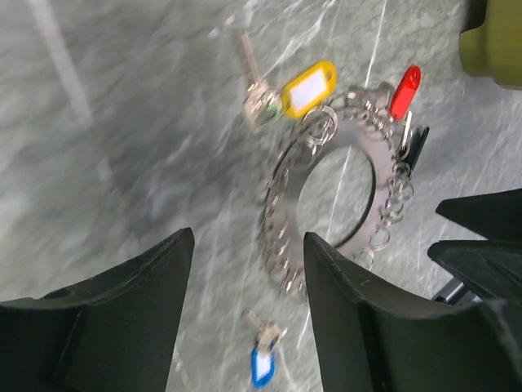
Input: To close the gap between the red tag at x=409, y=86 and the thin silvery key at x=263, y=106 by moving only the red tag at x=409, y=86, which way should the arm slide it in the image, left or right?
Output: left
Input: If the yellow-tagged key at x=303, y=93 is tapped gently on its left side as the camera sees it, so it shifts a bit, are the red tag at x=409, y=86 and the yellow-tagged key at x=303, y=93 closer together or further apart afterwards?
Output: closer together
